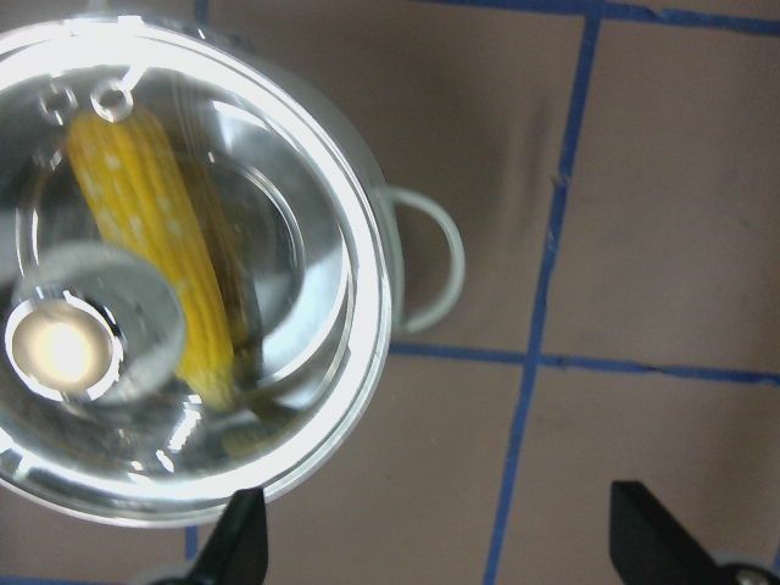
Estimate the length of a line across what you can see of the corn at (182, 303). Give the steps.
Actual size ≈ 16.6 cm
Edges: (107, 122), (227, 409)
Apparent size = √((227 - 107)² + (409 - 122)²) = 311 px
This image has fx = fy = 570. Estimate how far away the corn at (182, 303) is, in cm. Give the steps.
Distance from the camera = focal length × actual size / apparent size = 570 × 16.6 / 311 = 30.4 cm
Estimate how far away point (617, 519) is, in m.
0.140
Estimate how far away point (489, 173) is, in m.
0.379
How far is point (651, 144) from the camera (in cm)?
37.3
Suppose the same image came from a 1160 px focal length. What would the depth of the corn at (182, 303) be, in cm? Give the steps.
Distance from the camera = focal length × actual size / apparent size = 1160 × 16.6 / 311 = 61.9 cm
